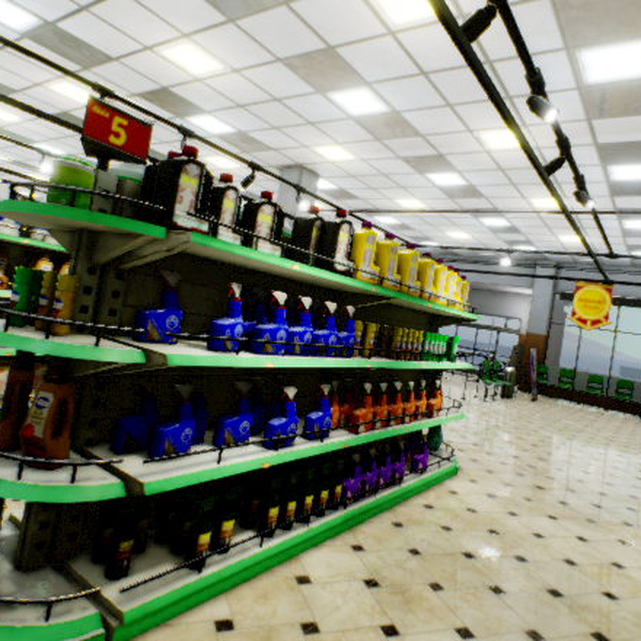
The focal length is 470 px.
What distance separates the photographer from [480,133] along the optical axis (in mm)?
7375

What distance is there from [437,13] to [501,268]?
58.2ft

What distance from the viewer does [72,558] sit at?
264cm

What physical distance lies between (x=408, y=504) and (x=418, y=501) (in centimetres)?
17

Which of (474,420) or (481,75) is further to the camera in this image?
(474,420)

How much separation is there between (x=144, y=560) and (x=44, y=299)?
151 centimetres

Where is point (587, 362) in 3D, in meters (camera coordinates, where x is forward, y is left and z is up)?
(73.41, -43.93, -6.72)

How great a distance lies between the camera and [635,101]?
220 inches

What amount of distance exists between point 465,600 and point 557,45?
17.9 ft

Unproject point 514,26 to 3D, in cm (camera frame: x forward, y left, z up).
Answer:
(238, -105, 158)

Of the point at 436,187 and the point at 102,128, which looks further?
the point at 436,187

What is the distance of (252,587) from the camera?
2.83 metres

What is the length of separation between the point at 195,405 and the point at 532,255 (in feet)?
53.3

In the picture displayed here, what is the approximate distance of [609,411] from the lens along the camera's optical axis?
1496 centimetres

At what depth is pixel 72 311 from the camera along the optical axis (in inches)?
91.9

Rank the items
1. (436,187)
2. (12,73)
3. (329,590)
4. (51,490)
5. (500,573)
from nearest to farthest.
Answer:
(51,490) → (329,590) → (500,573) → (12,73) → (436,187)

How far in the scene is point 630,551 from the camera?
4046 mm

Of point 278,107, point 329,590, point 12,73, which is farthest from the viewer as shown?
point 12,73

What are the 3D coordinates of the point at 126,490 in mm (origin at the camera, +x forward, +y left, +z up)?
(2337, 915, -804)

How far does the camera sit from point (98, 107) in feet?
7.72

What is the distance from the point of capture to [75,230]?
2.61 m

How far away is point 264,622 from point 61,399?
1539mm

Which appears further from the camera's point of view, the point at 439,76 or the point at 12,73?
the point at 12,73
